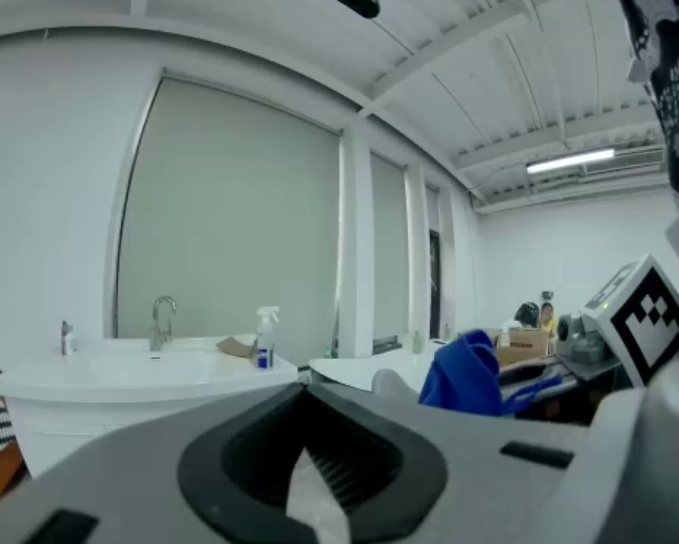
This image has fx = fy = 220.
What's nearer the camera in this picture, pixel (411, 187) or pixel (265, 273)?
Pixel (265, 273)

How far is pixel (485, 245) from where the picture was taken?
3.65 metres

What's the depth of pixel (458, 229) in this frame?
3.18 metres

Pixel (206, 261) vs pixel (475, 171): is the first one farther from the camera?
No

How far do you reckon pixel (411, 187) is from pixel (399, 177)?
0.19 metres

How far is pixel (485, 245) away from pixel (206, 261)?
4.25 metres

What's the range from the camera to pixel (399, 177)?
2.66 metres

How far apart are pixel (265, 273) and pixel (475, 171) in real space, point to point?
3.41 metres

